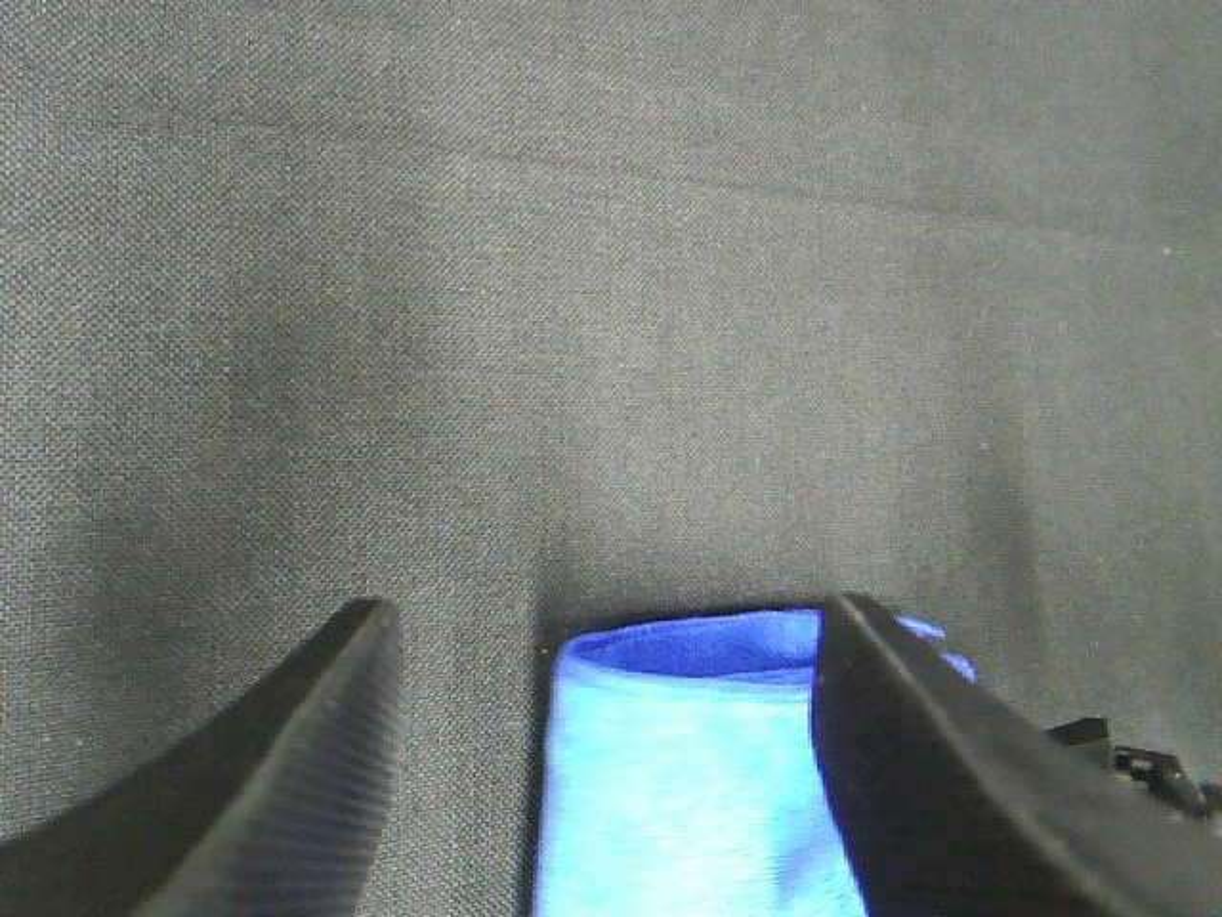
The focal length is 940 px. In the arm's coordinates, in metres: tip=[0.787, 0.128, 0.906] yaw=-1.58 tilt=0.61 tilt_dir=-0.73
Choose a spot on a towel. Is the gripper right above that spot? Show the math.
Towel: pixel (699, 782)
Going straight down, the gripper lands at: (339, 562)
Error right in the picture ≈ 0.093 m
Error up in the picture ≈ -0.059 m
Picture right, in the arm's axes = (cos(yaw), sin(yaw)) = (cos(-1.58), sin(-1.58)) = (-0.009, -1.000)
Picture up, in the arm's axes = (-sin(yaw), cos(yaw)) = (1.000, -0.009)
Move = error right · picture right + error up · picture up = 0.093 · (-0.009, -1.000) + (-0.059) · (1.000, -0.009) = (-0.060, -0.092) m
Target = tip + move = (0.787, 0.128) + (-0.060, -0.092) = (0.727, 0.036) m
Length of the move = √((-0.060)² + (-0.092)²) = 0.110 m
Lined up (within 0.02 m)? 0.110 ≥ 0.02, so no
